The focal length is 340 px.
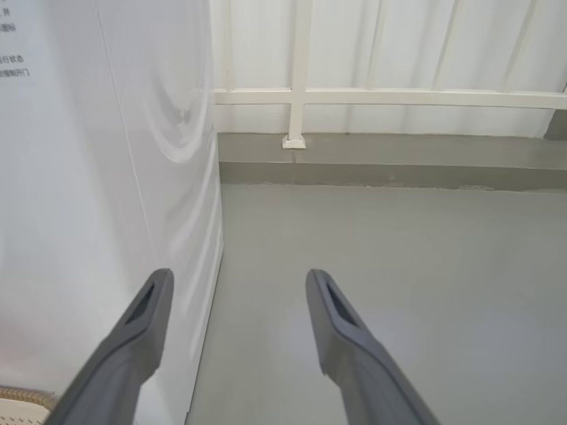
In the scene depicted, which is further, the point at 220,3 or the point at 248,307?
the point at 220,3

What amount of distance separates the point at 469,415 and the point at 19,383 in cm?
61.3

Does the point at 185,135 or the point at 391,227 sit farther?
the point at 391,227

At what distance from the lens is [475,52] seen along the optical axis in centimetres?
113.0

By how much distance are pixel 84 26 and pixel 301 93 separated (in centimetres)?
98.4

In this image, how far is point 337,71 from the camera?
3.810 feet

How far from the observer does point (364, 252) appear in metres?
0.830

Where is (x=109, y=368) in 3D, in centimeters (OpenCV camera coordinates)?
(-3.7, 3.3, 6.3)

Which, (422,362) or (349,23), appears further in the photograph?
(349,23)

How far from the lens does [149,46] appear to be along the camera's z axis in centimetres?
27.9

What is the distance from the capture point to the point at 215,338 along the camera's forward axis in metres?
0.576

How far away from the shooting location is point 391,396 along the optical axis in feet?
0.215

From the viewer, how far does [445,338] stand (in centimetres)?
62.1

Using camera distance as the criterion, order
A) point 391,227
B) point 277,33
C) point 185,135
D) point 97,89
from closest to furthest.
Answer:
1. point 97,89
2. point 185,135
3. point 391,227
4. point 277,33

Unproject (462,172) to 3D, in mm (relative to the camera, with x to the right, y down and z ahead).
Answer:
(527, -113, 1103)

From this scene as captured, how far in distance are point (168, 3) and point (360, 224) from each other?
2.362 feet

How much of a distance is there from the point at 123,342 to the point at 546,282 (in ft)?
3.044

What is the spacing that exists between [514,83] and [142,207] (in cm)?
127.3

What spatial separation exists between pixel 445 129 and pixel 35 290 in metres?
1.363

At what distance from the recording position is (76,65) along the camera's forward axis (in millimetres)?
172

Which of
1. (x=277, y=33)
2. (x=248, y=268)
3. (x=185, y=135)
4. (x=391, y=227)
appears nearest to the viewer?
(x=185, y=135)

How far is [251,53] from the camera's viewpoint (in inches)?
43.83

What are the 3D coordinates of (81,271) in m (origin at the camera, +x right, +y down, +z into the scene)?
(-0.152, 0.043, 0.230)
